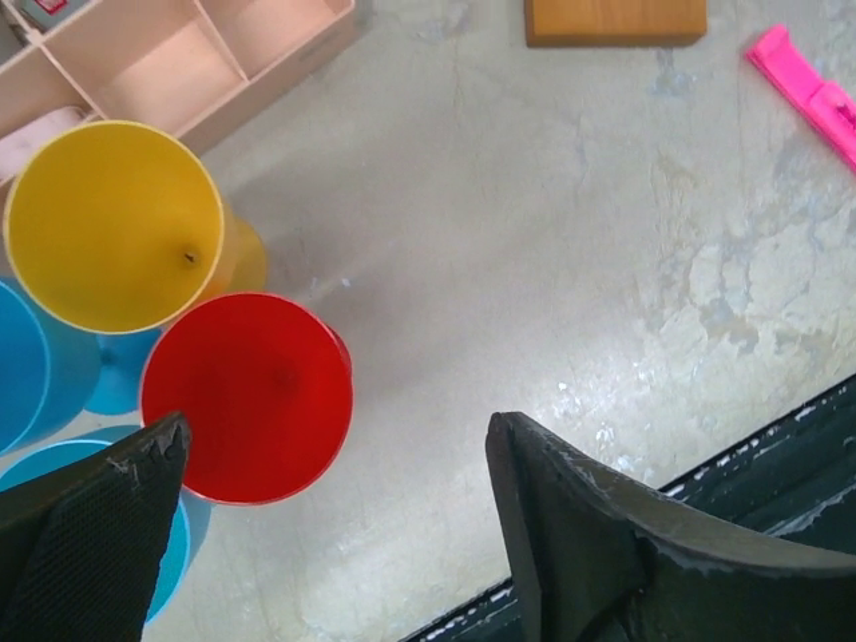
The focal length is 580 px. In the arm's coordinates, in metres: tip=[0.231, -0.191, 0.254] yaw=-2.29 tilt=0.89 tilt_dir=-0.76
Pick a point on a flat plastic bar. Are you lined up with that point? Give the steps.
Flat plastic bar: at (833, 114)
Going straight down, the gripper lands at: (350, 401)
Gap right in the picture ≈ 0.336 m
Gap up in the picture ≈ 0.188 m
Picture right, in the arm's axes = (cos(yaw), sin(yaw)) = (cos(-2.29), sin(-2.29)) = (-0.659, -0.752)
Picture up, in the arm's axes = (-sin(yaw), cos(yaw)) = (0.752, -0.659)
Move = gap right × picture right + gap up × picture up = 0.336 × (-0.659, -0.752) + 0.188 × (0.752, -0.659) = (-0.080, -0.377) m
New position = tip + move = (0.231, -0.191) + (-0.080, -0.377) = (0.151, -0.568) m
Length of the move = √((-0.080)² + (-0.377)²) = 0.385 m
Lined up (within 0.02 m)? 0.385 ≥ 0.02, so no
